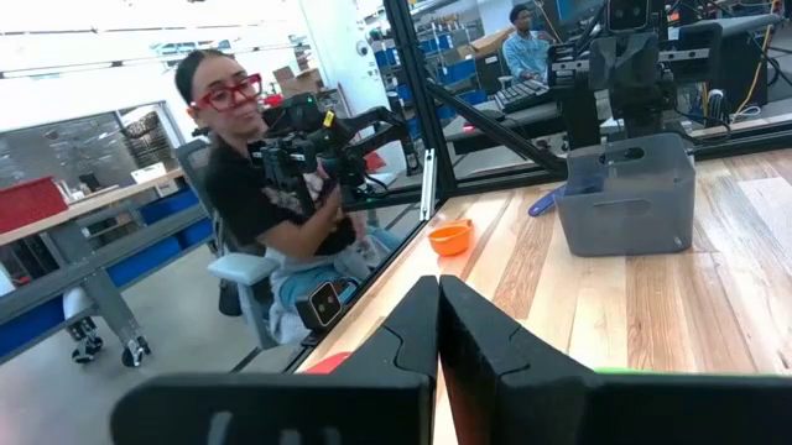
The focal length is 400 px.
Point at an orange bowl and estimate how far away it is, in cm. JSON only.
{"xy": [449, 236], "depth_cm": 56.8}
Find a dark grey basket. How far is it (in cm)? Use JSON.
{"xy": [625, 202], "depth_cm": 42.0}
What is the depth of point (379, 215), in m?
0.904
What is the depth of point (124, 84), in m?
3.707
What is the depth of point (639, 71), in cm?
47.1
